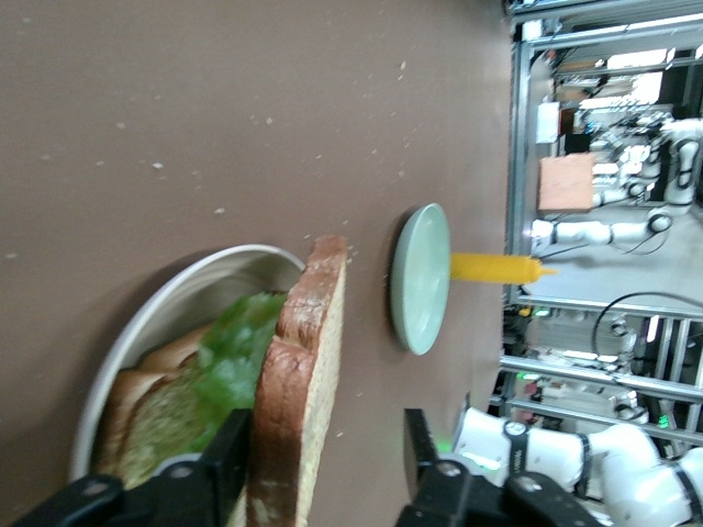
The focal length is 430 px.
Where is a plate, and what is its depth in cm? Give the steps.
Location: (423, 255)
Edges: (420, 209), (420, 354)
Span in pixels = 354 − 209 = 145 px
Real span ≈ 20.1 cm
Depth = focal length × real span / span in pixels = 430 × 20.1 / 145 = 59.6 cm
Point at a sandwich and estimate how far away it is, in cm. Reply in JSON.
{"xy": [267, 357], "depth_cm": 14.6}
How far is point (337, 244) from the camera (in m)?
0.216
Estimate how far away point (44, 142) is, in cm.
17.0
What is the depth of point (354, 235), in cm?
42.6
